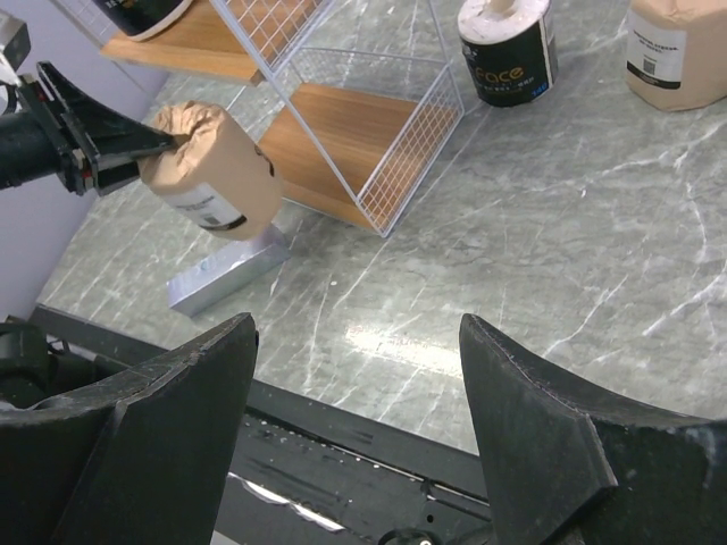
[request] If the black-wrapped roll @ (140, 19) were pushed a little toward the left edge of the frame, would it get farther from the centre?
[reply] yes
[request] If rows were numbered upward starting from the bottom edge, which of the silver bar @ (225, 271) or the black-wrapped roll would be in a lower-numbered row?
[reply] the silver bar
[request] If the camera pans left, does the black-wrapped roll leave the frame earlier or later than whatever is at the centre right now?
[reply] later
[request] After a horizontal flip (left swapped with right), which half of the image would the silver bar be in, left or right?
[reply] right
